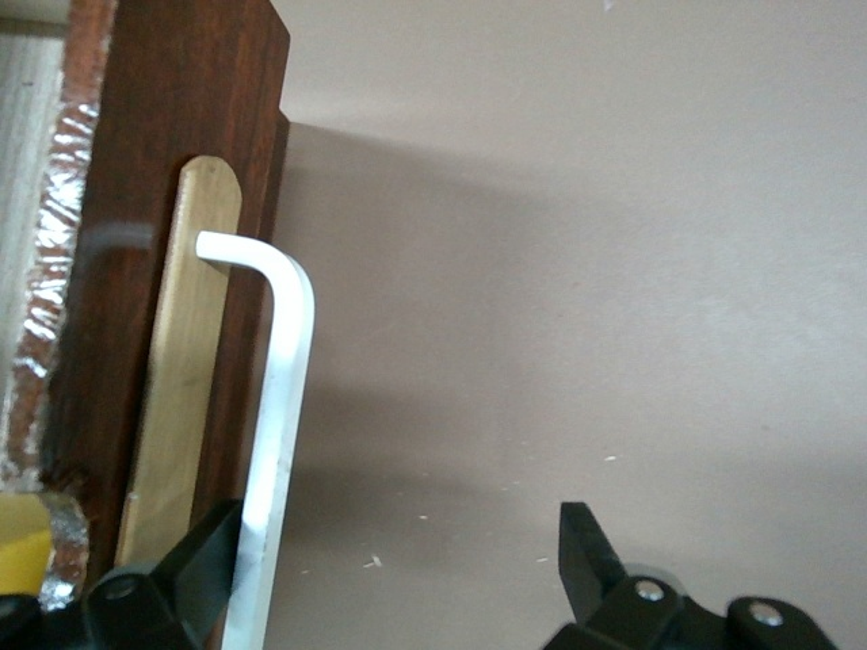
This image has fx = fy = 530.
- Please report the distance between the fingertips and the white handle near (266, 494).
- 4.8 centimetres.
- so is the yellow block near (25, 524) left of the tool tip or what
Reply YES or NO.
- YES.
